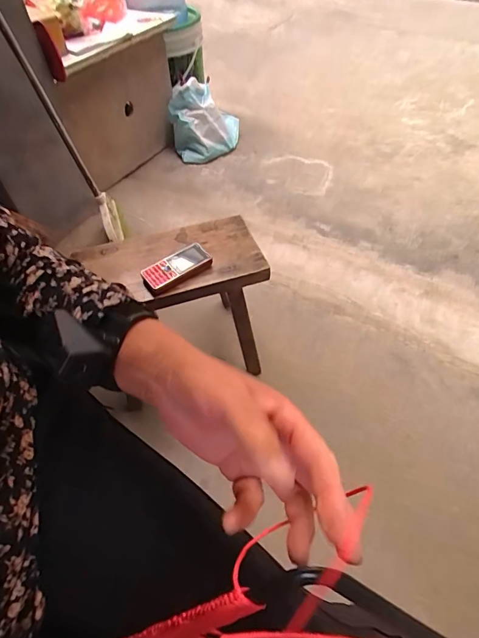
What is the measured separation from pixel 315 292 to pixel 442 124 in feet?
4.475

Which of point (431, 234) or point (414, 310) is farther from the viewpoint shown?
point (431, 234)

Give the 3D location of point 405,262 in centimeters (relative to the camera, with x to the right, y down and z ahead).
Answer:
(52.0, -17.7, 121.4)

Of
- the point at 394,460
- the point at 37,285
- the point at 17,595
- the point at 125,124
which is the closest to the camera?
the point at 17,595

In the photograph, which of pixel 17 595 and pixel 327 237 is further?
pixel 327 237

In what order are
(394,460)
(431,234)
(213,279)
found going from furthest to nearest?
(431,234) > (394,460) > (213,279)

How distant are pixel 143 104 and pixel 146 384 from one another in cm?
147.9

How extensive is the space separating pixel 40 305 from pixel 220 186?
51.62 inches

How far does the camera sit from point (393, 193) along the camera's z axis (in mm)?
1383

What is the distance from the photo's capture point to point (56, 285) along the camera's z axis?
33.0 cm

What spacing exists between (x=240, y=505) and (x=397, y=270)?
1.100 m

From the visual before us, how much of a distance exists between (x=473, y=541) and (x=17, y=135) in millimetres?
1334

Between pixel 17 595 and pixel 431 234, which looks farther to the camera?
pixel 431 234

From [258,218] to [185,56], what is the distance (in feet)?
2.497

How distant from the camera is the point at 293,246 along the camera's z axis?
4.083 feet

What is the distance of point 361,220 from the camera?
1.359m

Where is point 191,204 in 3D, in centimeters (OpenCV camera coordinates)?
(-17.6, -42.3, 142.6)

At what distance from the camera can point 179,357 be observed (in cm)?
26.8

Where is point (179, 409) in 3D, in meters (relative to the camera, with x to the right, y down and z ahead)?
(-0.041, 0.062, 0.263)

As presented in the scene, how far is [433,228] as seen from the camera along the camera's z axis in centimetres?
126.9

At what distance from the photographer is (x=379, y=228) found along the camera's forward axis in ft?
4.413

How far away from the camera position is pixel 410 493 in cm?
77.8

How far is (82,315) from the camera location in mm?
307
